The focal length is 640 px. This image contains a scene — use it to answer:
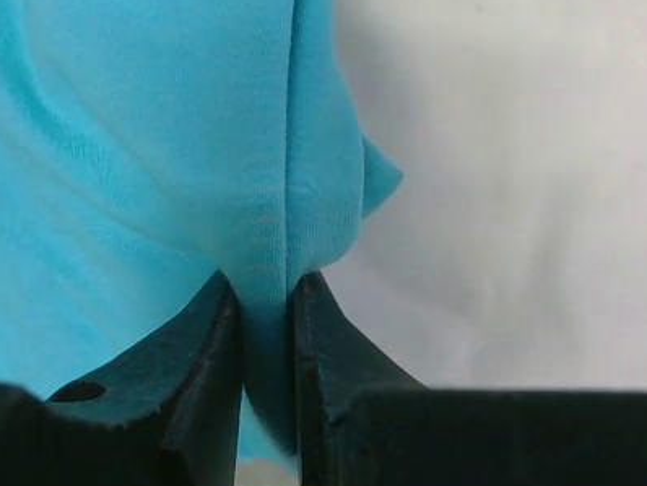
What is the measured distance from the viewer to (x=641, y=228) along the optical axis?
276 mm

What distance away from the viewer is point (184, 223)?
15.0 cm

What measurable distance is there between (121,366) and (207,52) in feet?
0.29

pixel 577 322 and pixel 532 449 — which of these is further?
pixel 577 322

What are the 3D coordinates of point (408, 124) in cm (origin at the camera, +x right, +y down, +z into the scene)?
(3.0, -4.2, 22.6)

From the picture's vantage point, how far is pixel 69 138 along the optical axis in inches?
6.55

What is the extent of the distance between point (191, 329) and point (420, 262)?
0.498ft

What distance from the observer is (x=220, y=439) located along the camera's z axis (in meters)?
0.10

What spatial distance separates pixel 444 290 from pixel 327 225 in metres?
0.11

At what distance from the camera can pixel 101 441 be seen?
4.4cm

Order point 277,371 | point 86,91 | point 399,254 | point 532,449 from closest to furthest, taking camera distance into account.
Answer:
point 532,449 → point 277,371 → point 86,91 → point 399,254

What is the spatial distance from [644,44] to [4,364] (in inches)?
10.33

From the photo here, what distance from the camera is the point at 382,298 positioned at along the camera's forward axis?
23.8cm

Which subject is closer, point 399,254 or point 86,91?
point 86,91

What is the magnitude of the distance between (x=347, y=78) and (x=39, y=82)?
9.8 cm

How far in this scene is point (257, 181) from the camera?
139 mm

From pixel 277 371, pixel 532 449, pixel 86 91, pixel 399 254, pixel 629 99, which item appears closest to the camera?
pixel 532 449

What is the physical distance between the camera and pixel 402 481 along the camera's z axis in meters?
0.03

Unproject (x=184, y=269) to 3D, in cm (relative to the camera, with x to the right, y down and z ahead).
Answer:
(-3.4, 0.6, 15.7)

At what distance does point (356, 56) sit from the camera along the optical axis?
8.39 inches

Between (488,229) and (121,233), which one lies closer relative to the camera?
(121,233)

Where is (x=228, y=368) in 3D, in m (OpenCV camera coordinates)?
(-0.016, 0.020, 0.106)

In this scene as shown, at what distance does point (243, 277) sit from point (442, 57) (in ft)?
0.42
